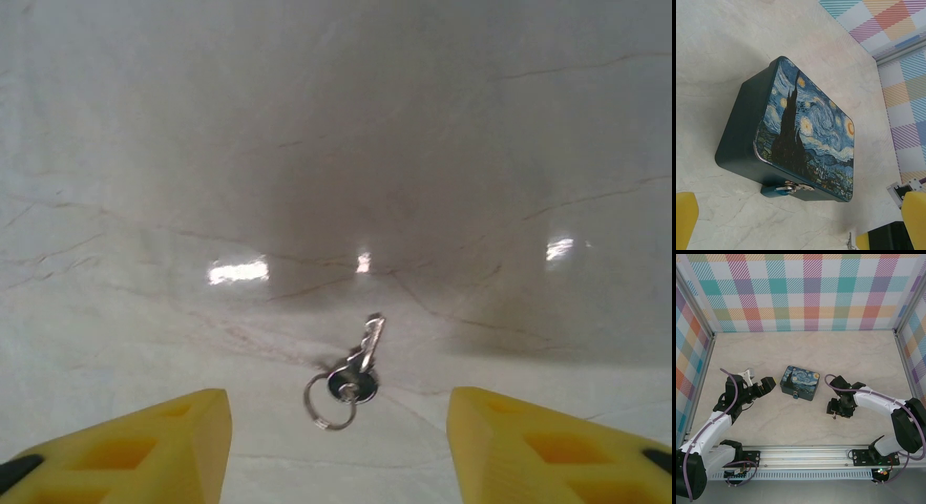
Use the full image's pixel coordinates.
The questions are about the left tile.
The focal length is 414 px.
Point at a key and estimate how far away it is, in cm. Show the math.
Position in the image: (359, 357)
Opposite edges: (338, 360), (375, 394)
Span in pixels = sqrt((375 - 338)**2 + (394 - 360)**2) = 50 px
Actual span ~ 1.5 cm
Depth = focal length * actual span / span in pixels = 414 * 1.5 / 50 = 12.4 cm
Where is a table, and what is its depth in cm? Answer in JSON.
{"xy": [315, 147], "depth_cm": 9.0}
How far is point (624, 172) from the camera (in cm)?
8.0
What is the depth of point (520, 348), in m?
0.102
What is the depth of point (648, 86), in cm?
7.3
